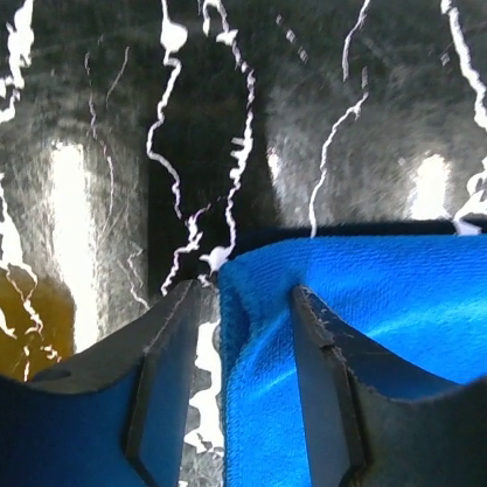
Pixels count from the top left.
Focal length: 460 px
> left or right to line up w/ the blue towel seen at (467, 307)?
Right.
